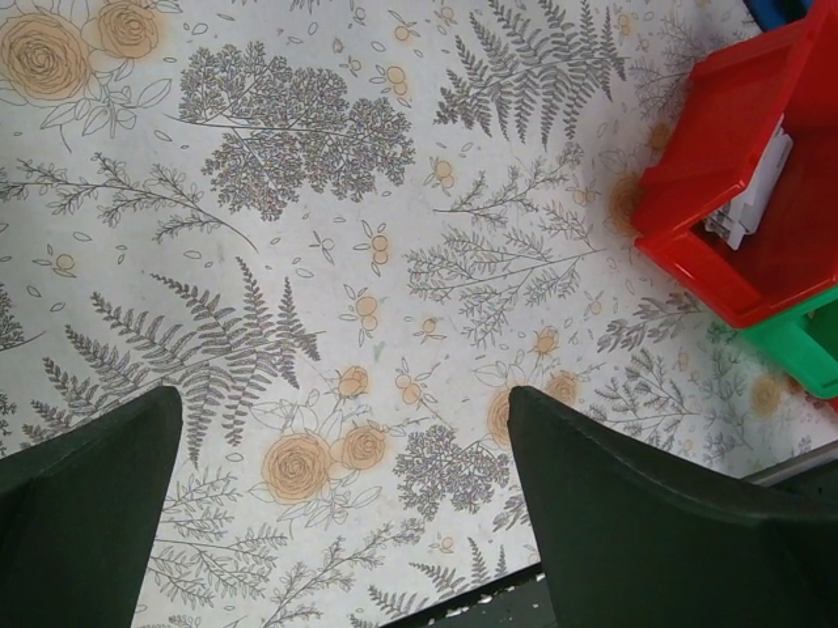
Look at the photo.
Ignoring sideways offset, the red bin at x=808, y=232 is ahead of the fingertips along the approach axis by 21.5 centimetres.
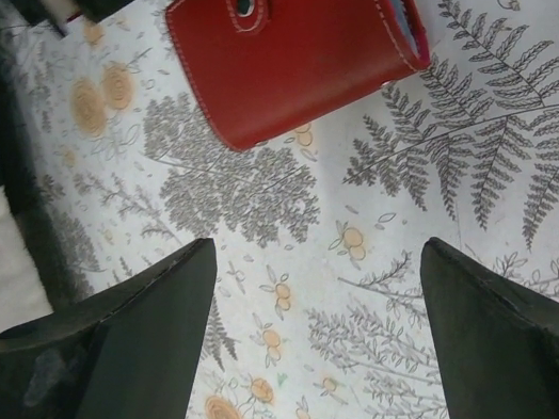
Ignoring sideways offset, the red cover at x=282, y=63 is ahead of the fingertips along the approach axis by 7.9 centimetres.
